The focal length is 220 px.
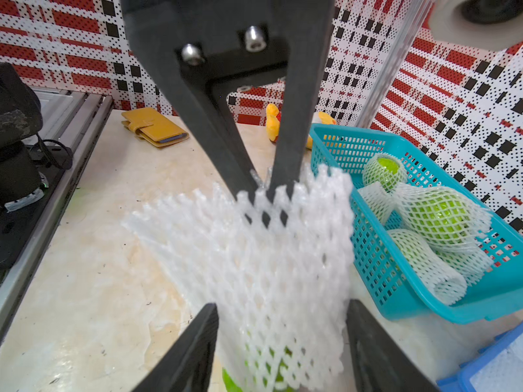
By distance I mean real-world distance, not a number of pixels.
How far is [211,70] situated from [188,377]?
9.8 centimetres

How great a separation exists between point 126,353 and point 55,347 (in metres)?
0.058

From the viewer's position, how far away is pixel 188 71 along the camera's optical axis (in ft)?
0.256

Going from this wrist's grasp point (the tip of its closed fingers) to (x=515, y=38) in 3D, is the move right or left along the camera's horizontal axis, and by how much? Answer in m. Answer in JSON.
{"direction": "right", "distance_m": 0.082}

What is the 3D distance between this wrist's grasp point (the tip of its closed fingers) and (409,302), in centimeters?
21.5

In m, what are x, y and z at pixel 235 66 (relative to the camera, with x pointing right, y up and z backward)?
(-0.009, 0.044, -0.080)

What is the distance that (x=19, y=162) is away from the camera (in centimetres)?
26.9

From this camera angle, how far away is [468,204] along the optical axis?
27.2 cm

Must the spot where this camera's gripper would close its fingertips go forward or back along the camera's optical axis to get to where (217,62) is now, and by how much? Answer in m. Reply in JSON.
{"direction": "back", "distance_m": 0.019}

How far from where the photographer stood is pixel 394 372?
0.199 feet

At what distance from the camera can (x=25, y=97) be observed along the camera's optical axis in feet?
0.785

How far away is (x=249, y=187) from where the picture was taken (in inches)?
3.52

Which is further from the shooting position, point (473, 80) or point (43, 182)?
point (473, 80)

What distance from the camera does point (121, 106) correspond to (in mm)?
549

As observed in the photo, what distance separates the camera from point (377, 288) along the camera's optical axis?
0.926 ft

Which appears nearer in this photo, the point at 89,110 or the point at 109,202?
the point at 109,202

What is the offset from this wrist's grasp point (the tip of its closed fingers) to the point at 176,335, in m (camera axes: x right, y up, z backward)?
(-0.094, -0.083, -0.139)

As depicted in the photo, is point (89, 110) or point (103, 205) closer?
point (103, 205)

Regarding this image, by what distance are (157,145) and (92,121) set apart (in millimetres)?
138

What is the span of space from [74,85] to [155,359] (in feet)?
1.821

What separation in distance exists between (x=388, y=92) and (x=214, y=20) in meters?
0.773

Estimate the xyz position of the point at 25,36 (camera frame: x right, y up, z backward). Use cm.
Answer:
(-42.9, 27.3, -43.3)

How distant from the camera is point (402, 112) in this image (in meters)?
0.624

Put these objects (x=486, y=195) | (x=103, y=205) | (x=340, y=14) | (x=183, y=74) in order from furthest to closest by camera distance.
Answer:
(x=340, y=14) > (x=486, y=195) > (x=103, y=205) > (x=183, y=74)

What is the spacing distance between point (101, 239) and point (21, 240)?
70mm

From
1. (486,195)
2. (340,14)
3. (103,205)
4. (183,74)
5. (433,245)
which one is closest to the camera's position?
(183,74)

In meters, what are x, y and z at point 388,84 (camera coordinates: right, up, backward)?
(0.397, 0.327, -0.651)
